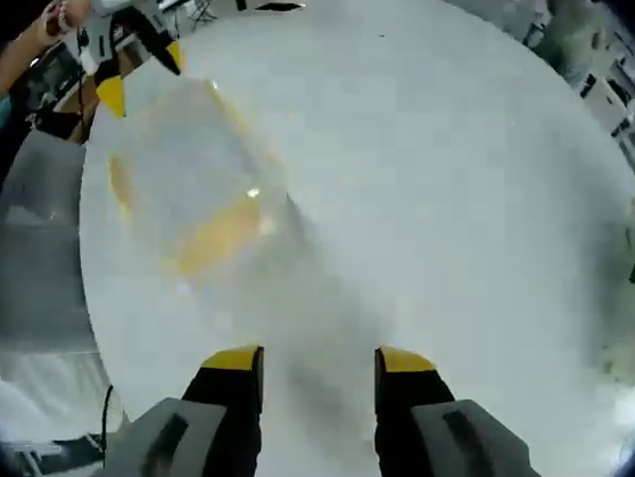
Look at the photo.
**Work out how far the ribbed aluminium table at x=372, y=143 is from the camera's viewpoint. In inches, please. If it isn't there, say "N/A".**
N/A

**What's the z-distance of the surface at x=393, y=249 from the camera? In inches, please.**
7.2 inches

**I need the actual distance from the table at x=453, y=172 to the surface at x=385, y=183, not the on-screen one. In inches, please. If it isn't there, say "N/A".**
2.9 inches

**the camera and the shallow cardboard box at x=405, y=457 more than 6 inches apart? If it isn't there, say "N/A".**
N/A

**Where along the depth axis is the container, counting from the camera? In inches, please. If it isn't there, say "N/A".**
8.8 inches

